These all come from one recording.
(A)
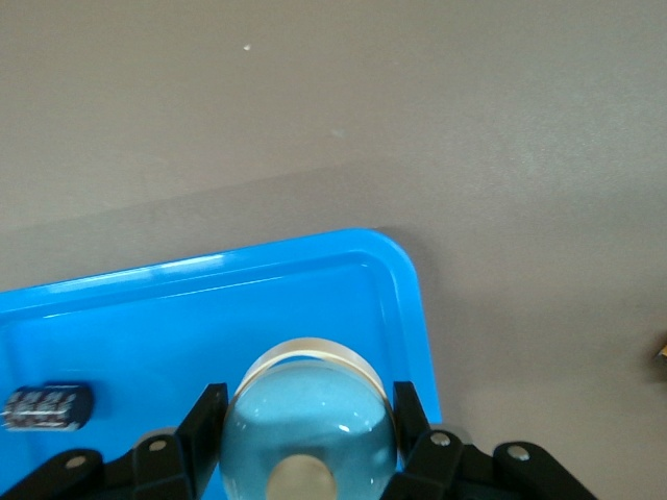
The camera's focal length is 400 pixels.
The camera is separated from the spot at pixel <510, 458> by 10 cm.
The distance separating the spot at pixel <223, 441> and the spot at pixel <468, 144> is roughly 22 cm.
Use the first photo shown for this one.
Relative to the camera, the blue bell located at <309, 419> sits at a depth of 12 cm.
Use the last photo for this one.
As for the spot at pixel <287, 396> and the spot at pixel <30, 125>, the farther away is the spot at pixel <30, 125>.
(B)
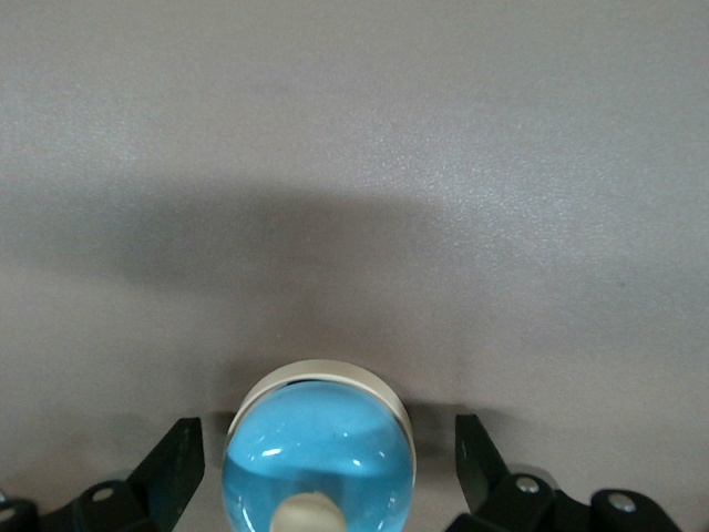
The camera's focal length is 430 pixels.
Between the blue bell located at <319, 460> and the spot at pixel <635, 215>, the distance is 12 cm.
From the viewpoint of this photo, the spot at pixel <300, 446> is 12 cm away.
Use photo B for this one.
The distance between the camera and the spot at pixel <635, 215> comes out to 14 cm.
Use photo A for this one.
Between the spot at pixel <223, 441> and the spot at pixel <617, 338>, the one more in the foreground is the spot at pixel <223, 441>.
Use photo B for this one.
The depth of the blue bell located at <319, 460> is 12 cm.
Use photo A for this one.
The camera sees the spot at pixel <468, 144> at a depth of 25 cm.
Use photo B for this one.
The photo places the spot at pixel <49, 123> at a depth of 14 cm.
